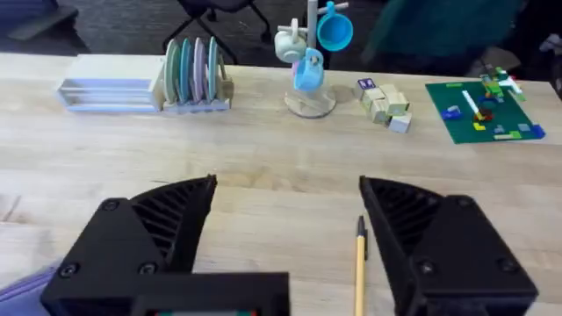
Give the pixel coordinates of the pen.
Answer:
(360,258)

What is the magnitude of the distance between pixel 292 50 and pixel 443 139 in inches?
12.37

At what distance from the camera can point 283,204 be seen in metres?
0.50

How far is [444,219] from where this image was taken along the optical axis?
0.13 metres

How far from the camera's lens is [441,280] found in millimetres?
104

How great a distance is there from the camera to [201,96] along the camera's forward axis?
60.8 centimetres

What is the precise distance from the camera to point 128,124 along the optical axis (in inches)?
23.96

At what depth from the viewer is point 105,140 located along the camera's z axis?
0.58m

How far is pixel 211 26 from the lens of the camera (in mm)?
2414

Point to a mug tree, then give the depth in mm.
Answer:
(307, 61), 526 mm

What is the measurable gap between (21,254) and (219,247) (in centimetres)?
27.9

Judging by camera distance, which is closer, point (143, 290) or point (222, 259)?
point (143, 290)

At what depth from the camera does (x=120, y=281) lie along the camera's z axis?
4.09 inches

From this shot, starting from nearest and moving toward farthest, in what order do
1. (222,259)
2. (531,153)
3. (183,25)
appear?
(222,259)
(531,153)
(183,25)

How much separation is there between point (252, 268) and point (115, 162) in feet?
1.00

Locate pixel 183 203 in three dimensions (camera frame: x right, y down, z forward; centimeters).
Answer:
(-4.9, 2.4, 15.6)

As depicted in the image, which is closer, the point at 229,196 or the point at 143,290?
the point at 143,290

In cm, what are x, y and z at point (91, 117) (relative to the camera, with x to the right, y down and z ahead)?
(-37.4, -7.0, 62.1)

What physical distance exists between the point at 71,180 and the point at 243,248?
1.039 feet
